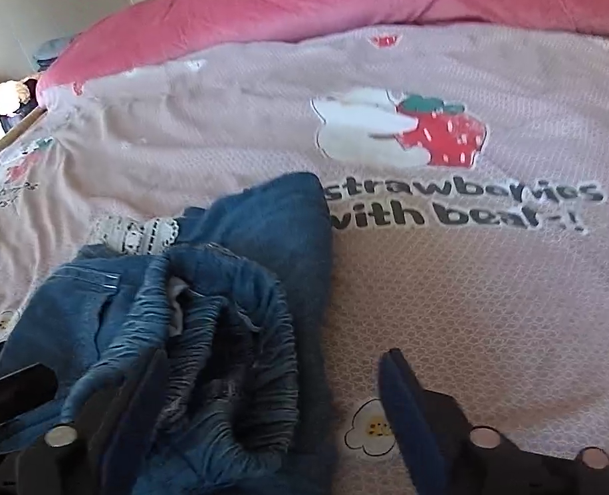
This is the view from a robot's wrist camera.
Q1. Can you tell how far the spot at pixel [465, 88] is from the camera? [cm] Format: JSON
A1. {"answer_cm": 34.8}

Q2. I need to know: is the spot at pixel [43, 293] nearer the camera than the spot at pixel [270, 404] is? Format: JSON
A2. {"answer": false}

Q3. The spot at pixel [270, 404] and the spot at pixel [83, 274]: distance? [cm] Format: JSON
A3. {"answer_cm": 13.4}

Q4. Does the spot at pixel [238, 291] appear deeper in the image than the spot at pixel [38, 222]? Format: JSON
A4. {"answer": false}

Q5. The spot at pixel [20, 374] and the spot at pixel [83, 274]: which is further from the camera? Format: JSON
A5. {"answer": "spot at pixel [83, 274]"}

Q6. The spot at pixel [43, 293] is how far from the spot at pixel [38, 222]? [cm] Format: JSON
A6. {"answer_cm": 21.0}

